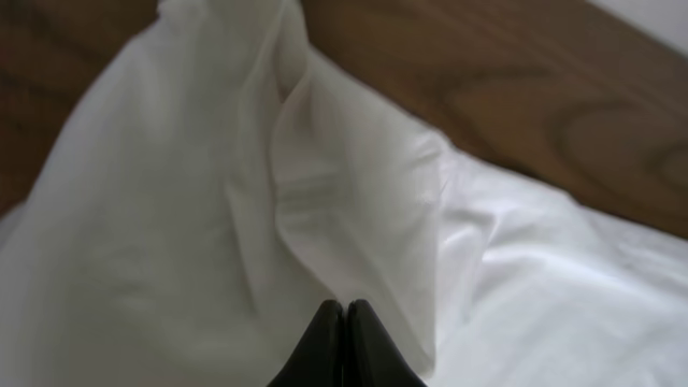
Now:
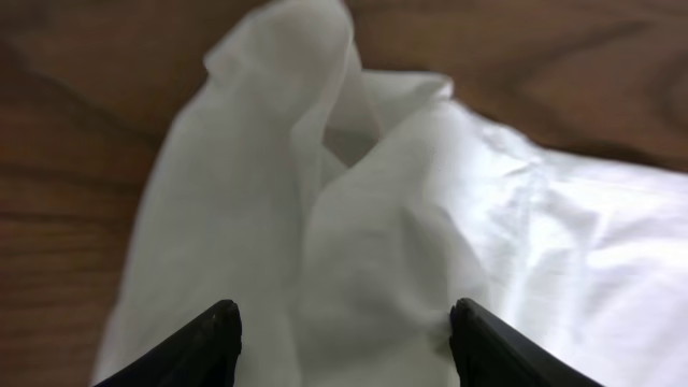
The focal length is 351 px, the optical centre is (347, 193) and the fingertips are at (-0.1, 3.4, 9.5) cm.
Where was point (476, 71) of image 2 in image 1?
[413, 73]
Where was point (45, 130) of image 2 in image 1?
out of view
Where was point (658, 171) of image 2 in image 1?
[545, 186]
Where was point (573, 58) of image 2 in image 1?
[494, 83]
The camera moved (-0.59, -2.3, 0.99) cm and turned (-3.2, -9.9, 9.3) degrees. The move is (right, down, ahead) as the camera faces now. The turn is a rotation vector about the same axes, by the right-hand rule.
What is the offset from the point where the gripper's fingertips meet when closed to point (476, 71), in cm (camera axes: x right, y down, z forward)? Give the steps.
In image 1: (413, 73)
Lens distortion: small
Corrected for the turn = (413, 73) rotated by (3.2, 9.9, -9.3) degrees = (457, 30)
Parallax in y = 30 - 71 = -41 px
Pixels from centre = 30 - 193 = -163 px
Depth = (focal length * move down - pixels from centre * move ahead) / parallax = (351 * (-2.3) - (-163) * 0.99) / (-41) = (-807.3 - (-161.37)) / (-41) = -645.93 / (-41) = 15.8 cm
Right of the camera = (x - centre x) * depth / focal length = (476 - 347) * 15.8 / 351 = 5.8 cm
Down from the camera = (y - centre y) * depth / focal length = (71 - 193) * 15.8 / 351 = -5.5 cm
Offset = (right, down, depth) - fingertips = (5.8, -5.5, 15.8) - (-0.1, 3.4, 9.5) = (5.9, -8.9, 6.3) cm
Is that point where the fingertips would close? no
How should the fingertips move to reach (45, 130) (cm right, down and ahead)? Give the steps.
In image 1: out of view, so can't triangulate
Estimated depth ~ 11.5 cm
Right of the camera = (x - centre x) * depth / focal length = (45 - 347) * 11.5 / 351 = -9.9 cm
Down from the camera = (y - centre y) * depth / focal length = (130 - 193) * 11.5 / 351 = -2.1 cm
Offset = (right, down, depth) - fingertips = (-9.9, -2.1, 11.5) - (-0.1, 3.4, 9.5) = (-9.8, -5.5, 2.0) cm
Is that point where the fingertips would close? no
